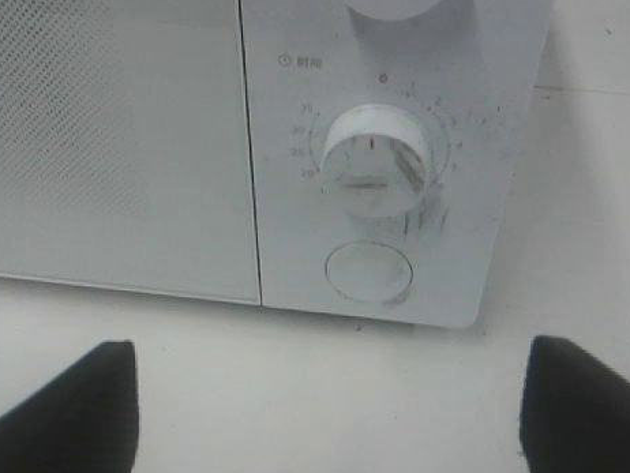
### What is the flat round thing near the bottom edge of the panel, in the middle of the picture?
A round white push button

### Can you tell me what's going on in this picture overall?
The front of a white microwave fills the upper part of the view, with a mesh door on the left and a control panel with knobs and a round button on the right. In front of it is an empty pale surface. Two dark, blurry gripper fingers show at the lower left and lower right, with nothing between them.

### From the camera's point of view, is the white timer knob at (372, 169) or the round white door button at (370, 271) farther away?
round white door button

### Determine the distance from the white timer knob at (372, 169) to the round white door button at (370, 271). Report lengths in millimetres.
67

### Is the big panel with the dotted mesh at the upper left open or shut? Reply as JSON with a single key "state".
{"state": "shut"}

### Tell me which of pixel (52, 325) and pixel (276, 235) is more distant from the lens.
pixel (52, 325)

